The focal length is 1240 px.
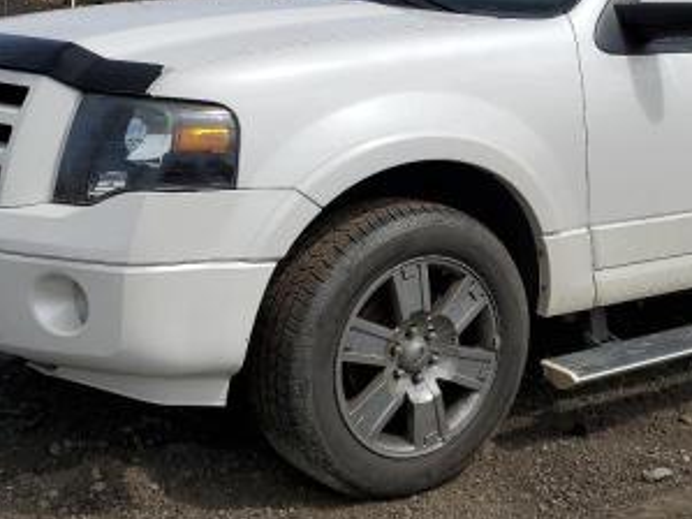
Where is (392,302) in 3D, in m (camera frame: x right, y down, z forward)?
(0.14, 0.13, 3.64)

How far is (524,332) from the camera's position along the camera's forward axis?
385cm

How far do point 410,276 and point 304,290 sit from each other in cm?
36

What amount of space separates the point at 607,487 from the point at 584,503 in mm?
155

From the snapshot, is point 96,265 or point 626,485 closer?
point 96,265

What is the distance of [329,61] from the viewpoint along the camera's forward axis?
3.43m

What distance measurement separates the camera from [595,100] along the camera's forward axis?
387cm

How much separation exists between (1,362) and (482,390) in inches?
80.2

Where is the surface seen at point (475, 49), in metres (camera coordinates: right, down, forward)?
(0.38, -0.62, 3.67)

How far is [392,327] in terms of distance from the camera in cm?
366

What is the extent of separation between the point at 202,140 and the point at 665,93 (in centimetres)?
165

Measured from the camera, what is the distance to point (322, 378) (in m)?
3.47

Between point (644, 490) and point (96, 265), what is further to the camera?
point (644, 490)

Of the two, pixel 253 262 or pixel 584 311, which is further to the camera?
pixel 584 311

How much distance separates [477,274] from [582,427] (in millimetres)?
964

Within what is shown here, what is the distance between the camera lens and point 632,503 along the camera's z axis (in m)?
3.76

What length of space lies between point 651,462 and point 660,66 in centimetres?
132

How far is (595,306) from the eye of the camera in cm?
411

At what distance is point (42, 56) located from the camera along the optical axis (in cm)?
350

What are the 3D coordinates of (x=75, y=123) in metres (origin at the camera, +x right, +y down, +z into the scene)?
(-0.70, -0.35, 3.35)

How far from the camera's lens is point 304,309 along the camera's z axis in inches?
134
